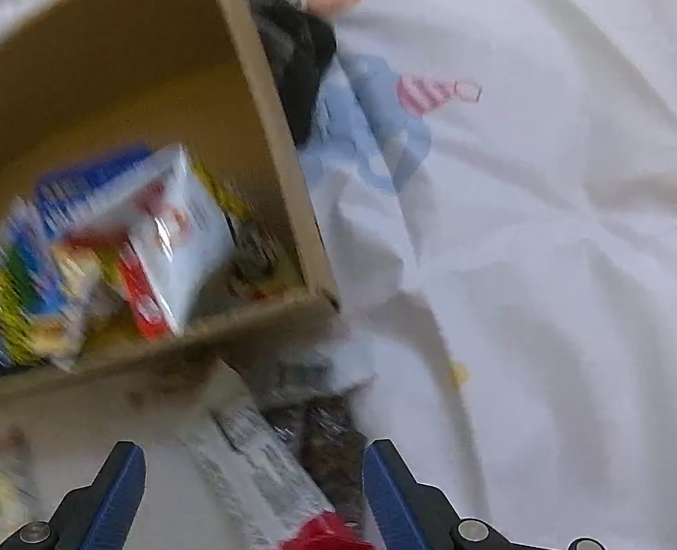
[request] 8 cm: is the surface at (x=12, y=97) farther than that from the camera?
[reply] yep
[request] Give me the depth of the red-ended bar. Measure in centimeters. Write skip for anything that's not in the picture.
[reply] about 14.2 cm
